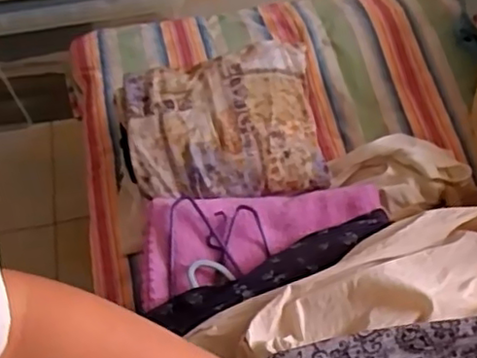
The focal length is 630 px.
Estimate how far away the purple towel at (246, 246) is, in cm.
86.7
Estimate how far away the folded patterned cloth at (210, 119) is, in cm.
93.0
